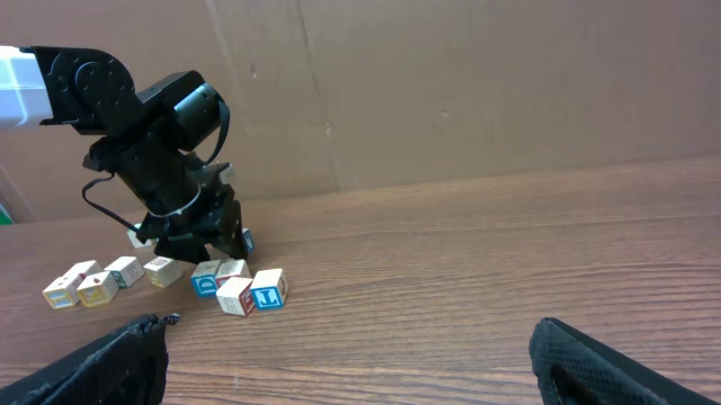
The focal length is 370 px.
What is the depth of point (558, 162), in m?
0.58
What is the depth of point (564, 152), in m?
0.57
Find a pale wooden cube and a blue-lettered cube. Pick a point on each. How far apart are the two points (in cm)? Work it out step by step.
Pale wooden cube: at (233, 293), depth ≈ 38.6 cm
Blue-lettered cube: at (268, 287), depth ≈ 38.5 cm
Gap across the image ≈ 3.8 cm
Depth gap = 38.6 - 38.5 = 0.1 cm
Distance = √(gap across the image² + depth gap²) = √(3.8² + 0.1²) = 3.8 cm
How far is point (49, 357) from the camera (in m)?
0.39
